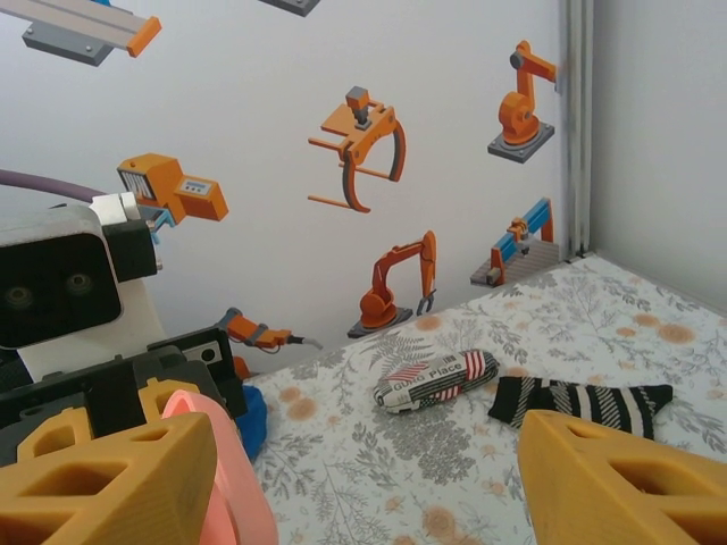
Query: quick check: the salmon-pink charging case at (241, 519) left or right of the tool tip
Reply in plain English.
Result: Confirmed: left.
Query: For the salmon-pink charging case at (241, 519), give the up-or-down offset from the gripper's boresight in the wrist image. Report lengths in cm. Reply in plain English.
Result: Target offset 1.9 centimetres down.
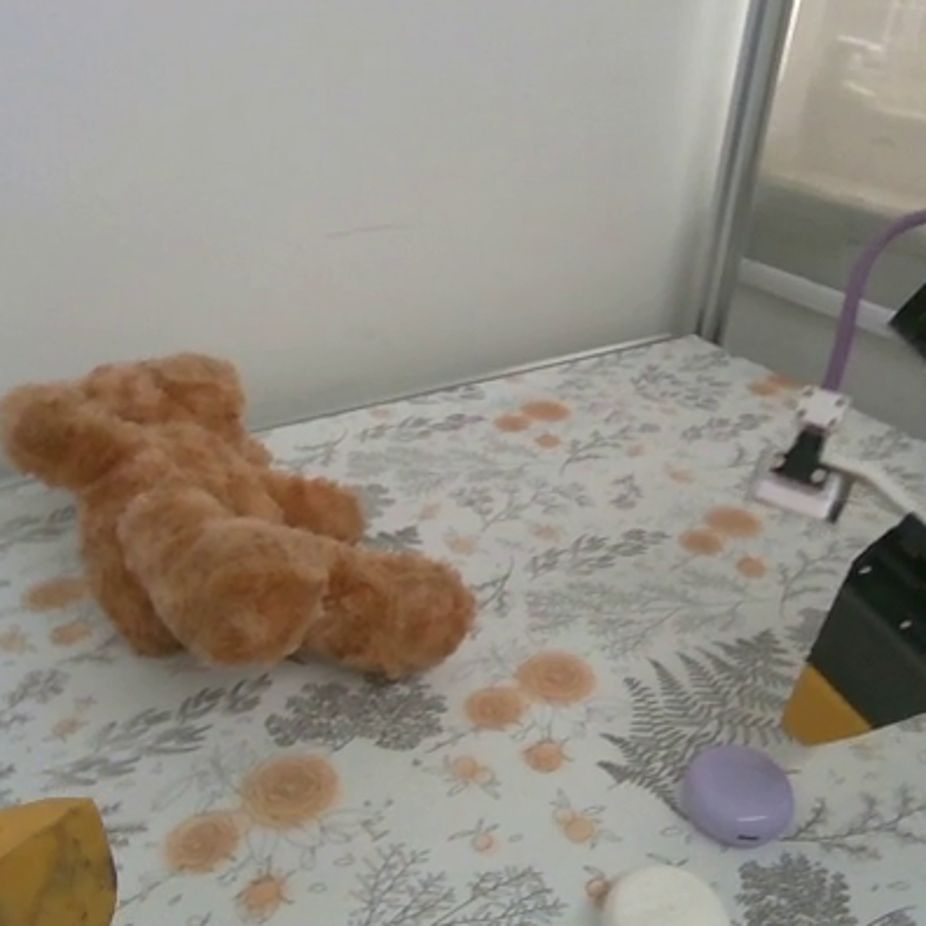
Query: quick check: the teddy bear at (225, 557) left or right of the tool tip
Reply in plain English.
Result: Confirmed: left.
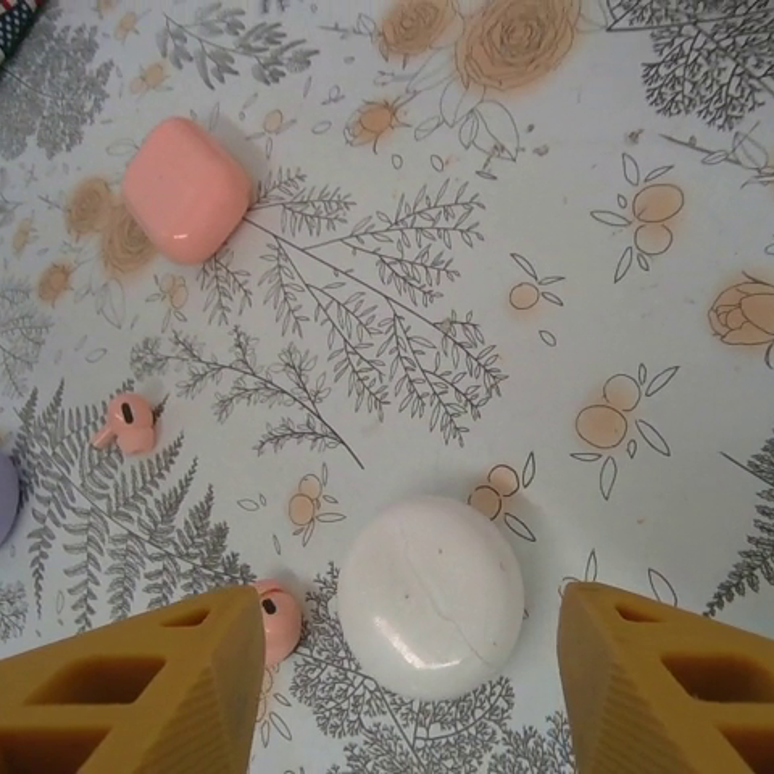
Query: quick check: the small pink rounded case at (186, 189) left or right of the tool tip
Reply in plain English.
Result: Confirmed: left.
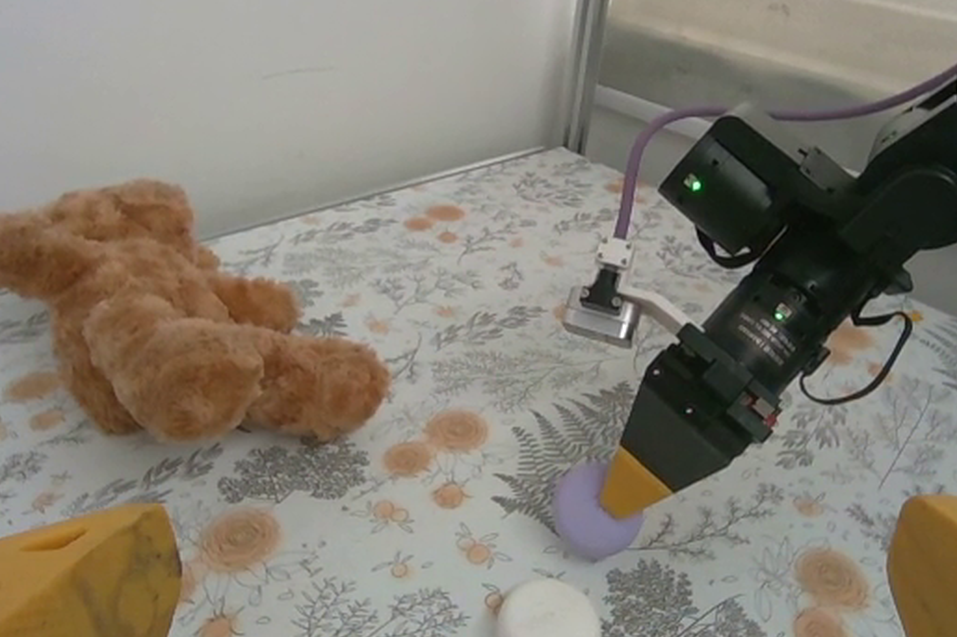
Query: quick check: the teddy bear at (177, 348) left or right of the tool tip
Reply in plain English.
Result: Confirmed: left.
